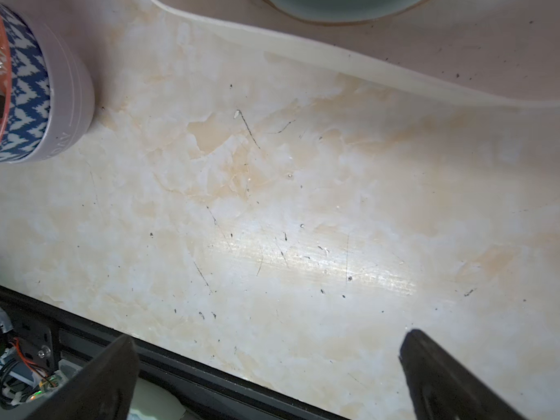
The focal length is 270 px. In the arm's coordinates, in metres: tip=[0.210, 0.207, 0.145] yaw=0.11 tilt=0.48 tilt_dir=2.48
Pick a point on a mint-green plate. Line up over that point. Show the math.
Mint-green plate: at (366, 4)
Where the gripper would land: (326, 235)
Gap right in the image ≈ 0.025 m
Gap up in the image ≈ 0.142 m
Image right, in the arm's axes = (cos(yaw), sin(yaw)) = (cos(0.11), sin(0.11)) = (0.994, 0.110)
Image up, in the arm's axes = (-sin(yaw), cos(yaw)) = (-0.110, 0.994)
Move = gap right × image right + gap up × image up = 0.025 × (0.994, 0.110) + 0.142 × (-0.110, 0.994) = (0.009, 0.144) m
New position = tip + move = (0.210, 0.207) + (0.009, 0.144) = (0.219, 0.351) m
Distance to move = √(0.009² + 0.144²) = 0.144 m
Already lined up (within 0.02 m)? 0.144 ≥ 0.02, so no
